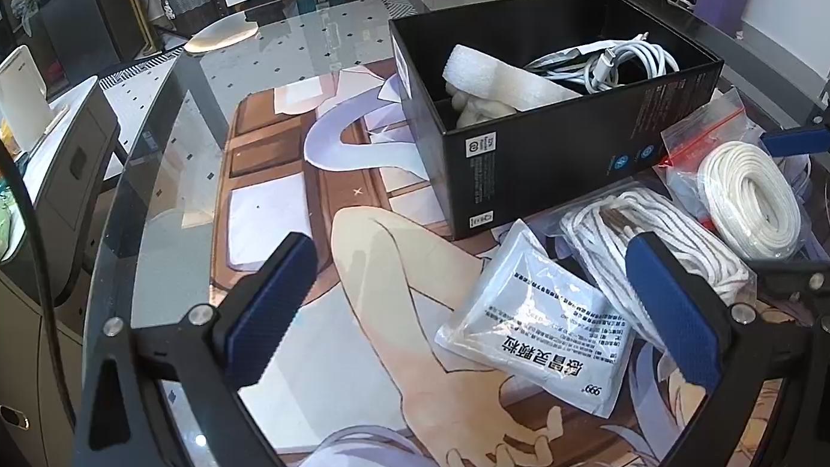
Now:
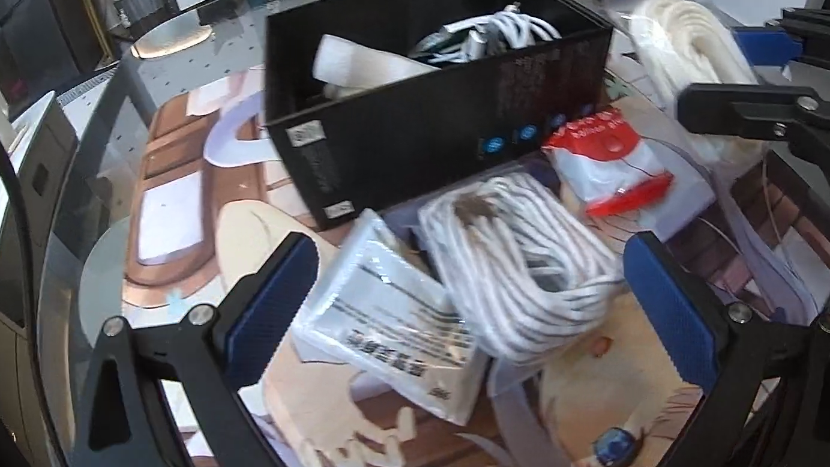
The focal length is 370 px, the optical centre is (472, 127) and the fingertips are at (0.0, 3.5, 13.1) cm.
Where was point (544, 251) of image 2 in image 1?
[683, 256]
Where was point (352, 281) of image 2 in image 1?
[507, 290]
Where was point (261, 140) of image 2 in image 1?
[371, 144]
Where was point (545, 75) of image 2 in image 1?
[671, 101]
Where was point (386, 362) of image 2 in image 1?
[542, 365]
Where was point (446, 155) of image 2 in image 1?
[580, 171]
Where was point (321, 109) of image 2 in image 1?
[497, 122]
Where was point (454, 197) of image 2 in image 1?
[596, 209]
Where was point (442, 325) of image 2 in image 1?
[591, 326]
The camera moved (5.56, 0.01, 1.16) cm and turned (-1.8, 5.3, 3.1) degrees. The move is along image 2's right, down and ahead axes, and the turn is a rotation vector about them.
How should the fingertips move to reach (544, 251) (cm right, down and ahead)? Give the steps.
Match in image 1: (683, 256)
Lens distortion: too large to triangulate
Depth by eye ≈ 12.6 cm
Right of the camera ≈ 2.6 cm
Down from the camera ≈ 4.5 cm
Offset = (right, down, depth) - fingertips = (2.6, 4.5, 12.6) - (0.0, 3.5, 13.1) = (2.6, 1.0, -0.5) cm
Is that point where the fingertips would close? maybe
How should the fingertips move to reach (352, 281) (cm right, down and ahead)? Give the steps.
Match in image 1: (507, 290)
Lens distortion: too large to triangulate
Depth by eye ≈ 14.3 cm
Right of the camera ≈ -5.2 cm
Down from the camera ≈ 6.6 cm
Offset = (right, down, depth) - fingertips = (-5.2, 6.6, 14.3) - (0.0, 3.5, 13.1) = (-5.2, 3.1, 1.2) cm
Is that point where the fingertips would close? no
